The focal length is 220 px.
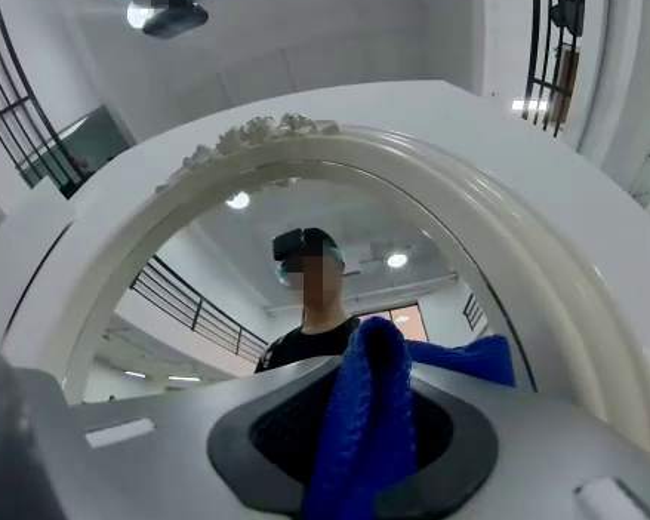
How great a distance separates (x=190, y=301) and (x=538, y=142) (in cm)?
516.9

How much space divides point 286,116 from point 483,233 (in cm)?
30.4

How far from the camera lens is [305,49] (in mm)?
2566

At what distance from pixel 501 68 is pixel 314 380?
15.379ft

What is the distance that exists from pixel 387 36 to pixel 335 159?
3.822m

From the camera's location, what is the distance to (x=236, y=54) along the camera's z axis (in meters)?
2.601

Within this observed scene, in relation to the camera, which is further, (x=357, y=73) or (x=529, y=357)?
(x=357, y=73)

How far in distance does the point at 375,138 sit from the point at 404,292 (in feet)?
19.926

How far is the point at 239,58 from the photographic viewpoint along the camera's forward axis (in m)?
2.655

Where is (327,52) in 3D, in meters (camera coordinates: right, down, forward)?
(-0.056, -3.067, 2.583)

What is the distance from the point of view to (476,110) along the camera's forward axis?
32.5cm

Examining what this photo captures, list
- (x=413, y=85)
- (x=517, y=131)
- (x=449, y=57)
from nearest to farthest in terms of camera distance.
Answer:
(x=517, y=131) < (x=413, y=85) < (x=449, y=57)

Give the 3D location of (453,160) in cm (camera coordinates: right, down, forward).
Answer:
(10.2, -8.0, 15.1)

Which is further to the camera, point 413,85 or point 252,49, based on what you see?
point 252,49

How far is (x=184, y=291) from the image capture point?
13.608 feet

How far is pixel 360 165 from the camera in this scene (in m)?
0.241

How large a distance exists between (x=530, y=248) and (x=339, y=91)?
0.821 meters

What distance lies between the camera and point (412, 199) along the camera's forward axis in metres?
0.195

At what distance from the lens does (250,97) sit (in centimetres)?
314.5

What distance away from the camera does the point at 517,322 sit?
106 mm

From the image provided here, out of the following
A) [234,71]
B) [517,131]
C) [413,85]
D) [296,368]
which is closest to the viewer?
[296,368]

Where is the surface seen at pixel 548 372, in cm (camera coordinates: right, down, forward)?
(11.8, 6.5, 8.0)

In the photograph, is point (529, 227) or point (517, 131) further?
point (517, 131)
